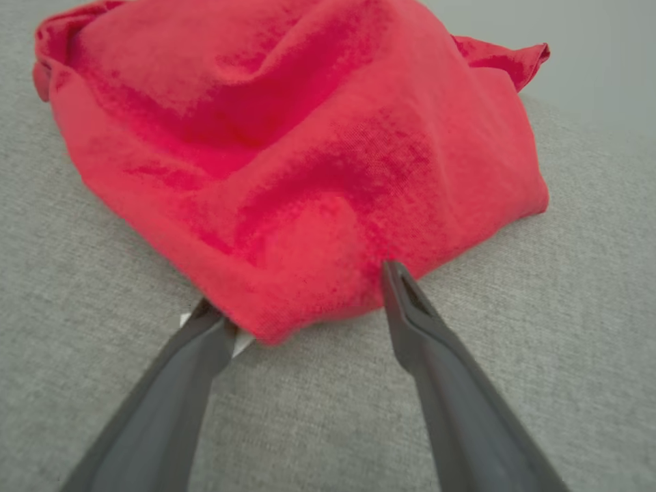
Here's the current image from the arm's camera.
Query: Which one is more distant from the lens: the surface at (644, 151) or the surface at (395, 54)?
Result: surface at (644, 151)
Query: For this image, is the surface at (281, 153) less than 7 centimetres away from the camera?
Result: no
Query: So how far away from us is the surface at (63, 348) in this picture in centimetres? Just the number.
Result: 9.4
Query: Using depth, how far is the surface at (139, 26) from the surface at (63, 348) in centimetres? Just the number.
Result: 11.2
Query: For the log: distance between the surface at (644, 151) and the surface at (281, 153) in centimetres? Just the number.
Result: 29.3
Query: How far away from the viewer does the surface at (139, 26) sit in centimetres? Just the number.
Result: 11.3
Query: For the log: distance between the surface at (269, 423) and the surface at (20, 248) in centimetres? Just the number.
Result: 10.4
